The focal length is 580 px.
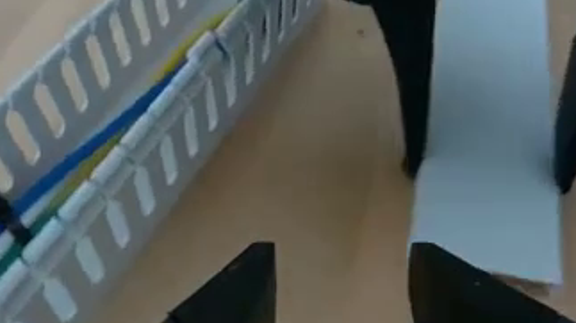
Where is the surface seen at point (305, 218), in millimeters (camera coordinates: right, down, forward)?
(7, 21, 214)

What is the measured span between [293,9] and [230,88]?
5.5cm

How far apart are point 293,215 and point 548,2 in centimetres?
17.9

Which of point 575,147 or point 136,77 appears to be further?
point 136,77

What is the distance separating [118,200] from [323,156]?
0.085m

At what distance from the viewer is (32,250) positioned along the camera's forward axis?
0.495 feet

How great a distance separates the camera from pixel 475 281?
87 mm

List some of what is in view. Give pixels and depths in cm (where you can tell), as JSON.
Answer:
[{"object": "white slotted duct", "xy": [148, 41], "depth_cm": 24.7}, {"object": "cables", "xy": [95, 154]}]

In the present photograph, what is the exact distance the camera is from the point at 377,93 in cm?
25.2

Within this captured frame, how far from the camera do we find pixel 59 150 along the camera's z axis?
215 mm

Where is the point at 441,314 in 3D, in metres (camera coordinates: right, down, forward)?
(0.024, 0.024, 0.088)

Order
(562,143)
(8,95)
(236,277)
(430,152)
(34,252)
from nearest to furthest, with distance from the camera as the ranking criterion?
(236,277) → (34,252) → (8,95) → (562,143) → (430,152)

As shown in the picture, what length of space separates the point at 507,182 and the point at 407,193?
37 mm

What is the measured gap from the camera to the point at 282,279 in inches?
7.82

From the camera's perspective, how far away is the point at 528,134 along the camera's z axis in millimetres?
230

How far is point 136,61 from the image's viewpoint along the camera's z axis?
242 millimetres

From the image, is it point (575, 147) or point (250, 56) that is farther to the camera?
point (250, 56)

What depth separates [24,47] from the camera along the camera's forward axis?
27.0cm
